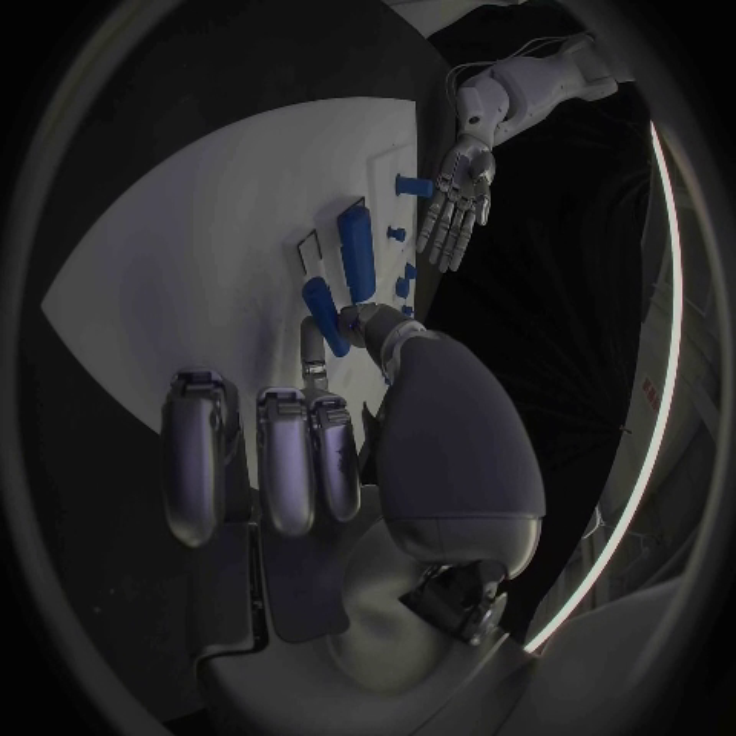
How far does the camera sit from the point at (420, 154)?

25.4 centimetres

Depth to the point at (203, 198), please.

6.5 centimetres

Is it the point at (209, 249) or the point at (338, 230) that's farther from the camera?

the point at (338, 230)

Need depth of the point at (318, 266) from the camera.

13.2 centimetres

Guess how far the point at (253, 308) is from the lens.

11.0 centimetres

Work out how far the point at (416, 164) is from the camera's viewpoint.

24.8 centimetres

